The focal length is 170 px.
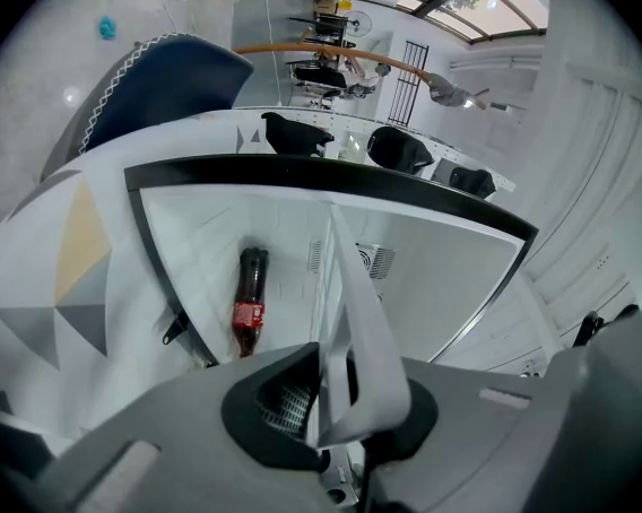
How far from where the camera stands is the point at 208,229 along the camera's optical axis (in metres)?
0.217

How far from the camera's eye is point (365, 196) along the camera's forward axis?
0.381ft

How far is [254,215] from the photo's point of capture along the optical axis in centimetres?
32.9

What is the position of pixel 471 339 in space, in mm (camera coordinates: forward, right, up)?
(1432, 1719, -946)

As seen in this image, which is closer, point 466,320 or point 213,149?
point 466,320

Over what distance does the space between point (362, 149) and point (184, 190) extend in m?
0.721

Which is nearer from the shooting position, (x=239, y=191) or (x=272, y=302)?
(x=239, y=191)

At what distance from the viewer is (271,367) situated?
7.2 cm

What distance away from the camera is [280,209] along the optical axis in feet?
1.069

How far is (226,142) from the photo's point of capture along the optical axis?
1.100 feet

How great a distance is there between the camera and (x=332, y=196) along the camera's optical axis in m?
0.118

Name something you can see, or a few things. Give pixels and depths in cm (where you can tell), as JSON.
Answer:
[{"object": "bottle", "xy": [249, 303], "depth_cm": 30.7}, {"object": "shelf", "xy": [354, 314]}]

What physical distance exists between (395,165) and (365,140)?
17.3 cm

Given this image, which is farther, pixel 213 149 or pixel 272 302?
pixel 272 302

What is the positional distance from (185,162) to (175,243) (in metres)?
0.105

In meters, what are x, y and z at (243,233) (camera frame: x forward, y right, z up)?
(0.333, -0.159, 0.048)

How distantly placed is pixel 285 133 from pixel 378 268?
565 mm

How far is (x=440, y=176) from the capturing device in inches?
25.75
